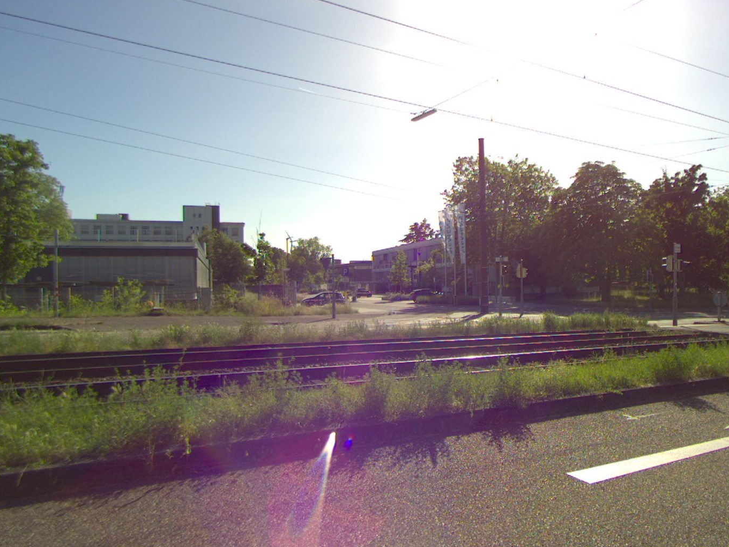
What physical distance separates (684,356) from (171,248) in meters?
43.0

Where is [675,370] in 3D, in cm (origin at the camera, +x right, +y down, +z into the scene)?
(456, 137, 739)

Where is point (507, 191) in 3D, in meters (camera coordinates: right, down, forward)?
(18.23, -10.03, 65.80)

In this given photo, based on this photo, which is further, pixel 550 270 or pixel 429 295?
pixel 429 295

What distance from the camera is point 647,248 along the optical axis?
144 feet

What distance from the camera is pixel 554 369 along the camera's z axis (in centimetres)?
681

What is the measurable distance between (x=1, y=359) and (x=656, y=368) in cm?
1069

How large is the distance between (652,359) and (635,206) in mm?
47049

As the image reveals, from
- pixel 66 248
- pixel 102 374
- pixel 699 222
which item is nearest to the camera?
pixel 102 374

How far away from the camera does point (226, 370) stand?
8290 millimetres

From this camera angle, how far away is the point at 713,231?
4433 centimetres

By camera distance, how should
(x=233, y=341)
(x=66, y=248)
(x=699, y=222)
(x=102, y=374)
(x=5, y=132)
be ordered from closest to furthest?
(x=102, y=374) → (x=233, y=341) → (x=5, y=132) → (x=66, y=248) → (x=699, y=222)

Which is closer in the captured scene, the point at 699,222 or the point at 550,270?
the point at 550,270

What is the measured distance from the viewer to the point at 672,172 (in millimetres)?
44625

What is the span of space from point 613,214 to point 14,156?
136 feet

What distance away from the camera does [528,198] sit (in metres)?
59.5

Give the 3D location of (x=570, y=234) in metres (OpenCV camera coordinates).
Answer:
(18.44, -3.42, 46.10)

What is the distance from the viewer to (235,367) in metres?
8.96

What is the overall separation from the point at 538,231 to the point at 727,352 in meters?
42.9

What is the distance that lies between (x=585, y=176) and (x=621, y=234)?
6518 millimetres

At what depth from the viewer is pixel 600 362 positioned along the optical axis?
7.63 meters

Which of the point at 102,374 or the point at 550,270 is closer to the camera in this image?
the point at 102,374

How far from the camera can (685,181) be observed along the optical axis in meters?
44.8
